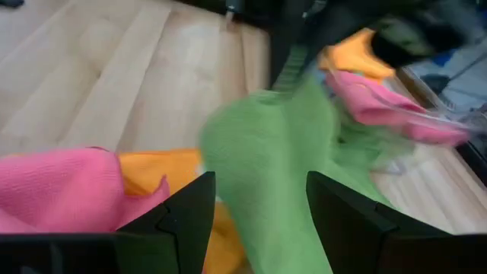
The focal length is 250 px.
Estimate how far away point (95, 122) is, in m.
0.244
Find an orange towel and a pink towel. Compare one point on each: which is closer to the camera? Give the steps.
Orange towel: pixel (176, 163), depth: about 24.0 cm
Pink towel: pixel (370, 113), depth: about 26.7 cm
Depths: 24.0 < 26.7
Closer: orange towel
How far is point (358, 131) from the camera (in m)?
0.295
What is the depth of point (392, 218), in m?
0.066
